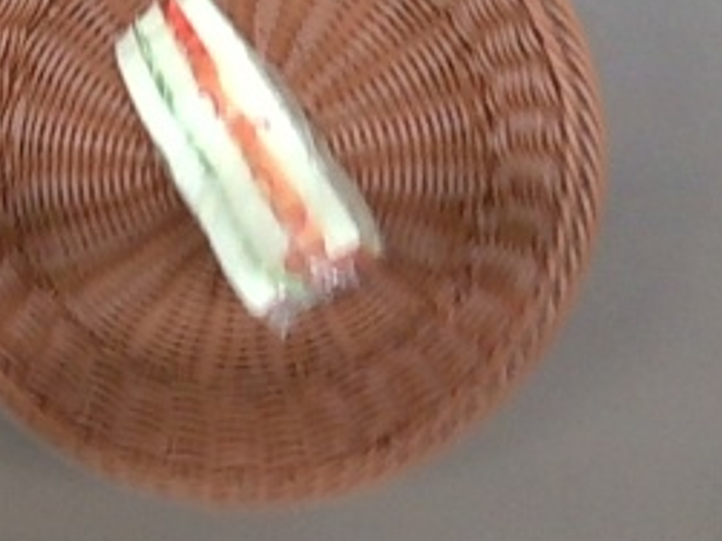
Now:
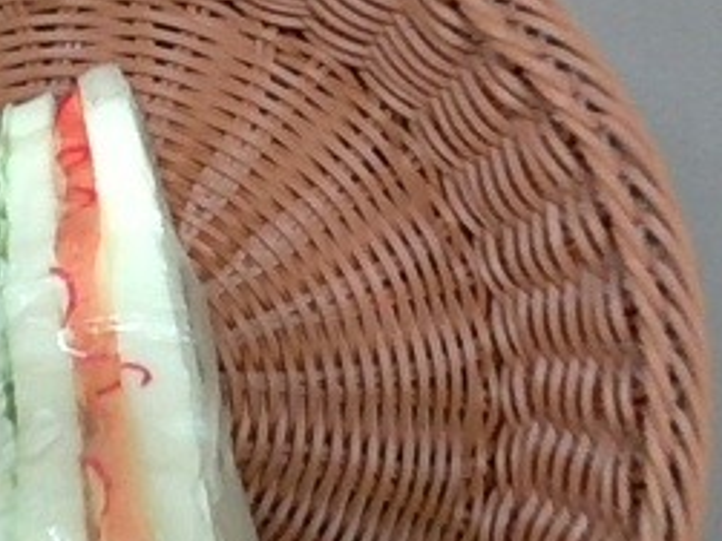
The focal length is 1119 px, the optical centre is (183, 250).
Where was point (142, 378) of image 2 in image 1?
[264, 126]
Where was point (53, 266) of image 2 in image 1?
[199, 91]
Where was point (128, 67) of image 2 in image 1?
out of view
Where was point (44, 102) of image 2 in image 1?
[155, 9]
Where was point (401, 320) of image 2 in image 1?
[402, 47]
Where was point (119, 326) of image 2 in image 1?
[243, 106]
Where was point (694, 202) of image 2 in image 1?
out of view
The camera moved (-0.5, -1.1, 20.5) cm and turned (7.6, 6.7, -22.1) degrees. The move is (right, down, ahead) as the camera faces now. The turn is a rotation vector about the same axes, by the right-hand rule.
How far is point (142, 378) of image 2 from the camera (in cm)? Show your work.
In image 1: (264, 126)
Lens distortion: small
With the camera's turn undone = (264, 126) rotated by (-7.6, -6.7, 22.1) degrees = (148, 286)
Shift in y = 286 - 378 = -92 px
Pixels from centre = 286 - 250 = 36 px
Depth = (focal length × move down - pixels from centre × move ahead) / shift = (1119 × (-1.1) - 36 × 20.5) / (-92) = (-1230.9 - 738) / (-92) = -1968.9 / (-92) = 21.4 cm
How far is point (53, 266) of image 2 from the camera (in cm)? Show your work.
In image 1: (199, 91)
Lens distortion: small
With the camera's turn undone = (199, 91) rotated by (-7.6, -6.7, 22.1) degrees = (101, 229)
Shift in x = 101 - 53 = 48 px
Pixels from centre = 101 - 183 = -82 px
Depth = (focal length × move right - pixels from centre × move ahead) / shift = (1119 × (-0.5) - (-82) × 20.5) / 48 = (-559.5 - (-1681)) / 48 = 1121.5 / 48 = 23.4 cm
